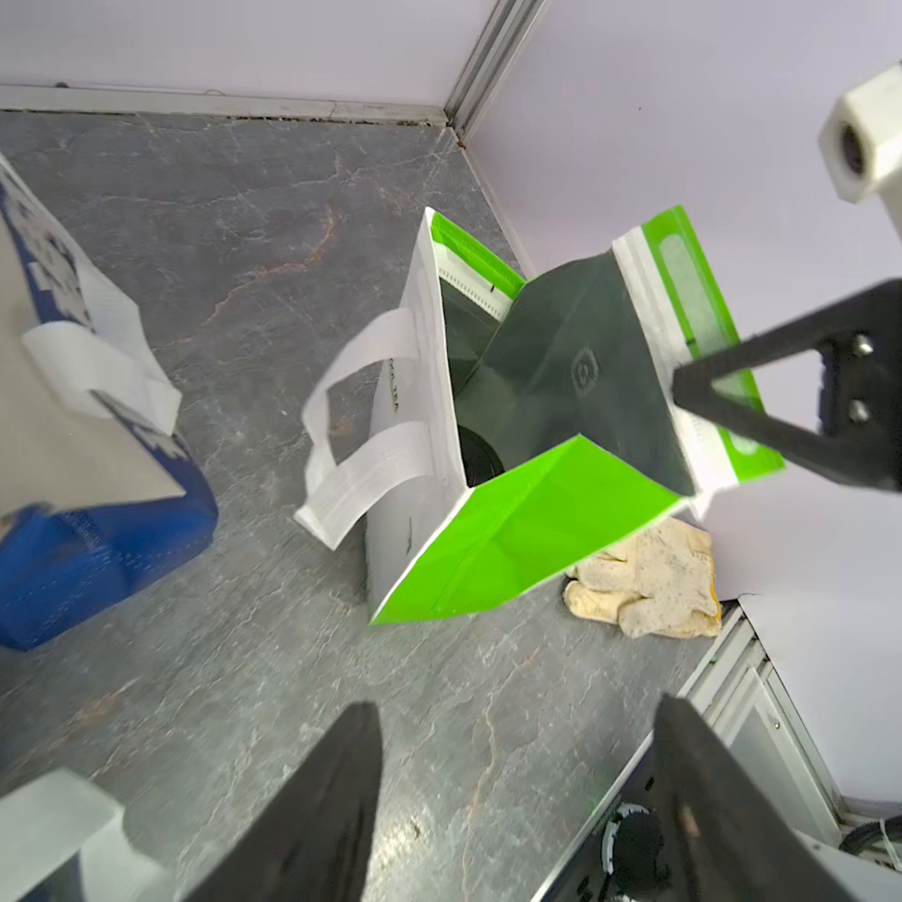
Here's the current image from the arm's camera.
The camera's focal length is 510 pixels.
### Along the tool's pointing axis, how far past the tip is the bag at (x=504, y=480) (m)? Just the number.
0.10

